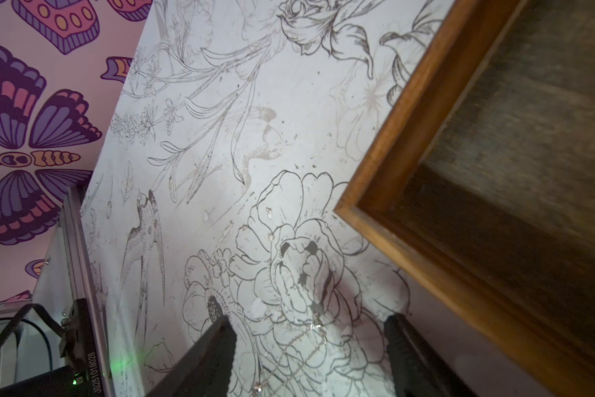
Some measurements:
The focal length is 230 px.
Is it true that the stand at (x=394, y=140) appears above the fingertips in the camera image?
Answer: yes
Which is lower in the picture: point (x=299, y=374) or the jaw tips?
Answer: point (x=299, y=374)
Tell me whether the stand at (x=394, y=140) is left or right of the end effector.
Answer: right
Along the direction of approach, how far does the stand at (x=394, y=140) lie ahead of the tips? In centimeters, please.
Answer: approx. 0.7 cm
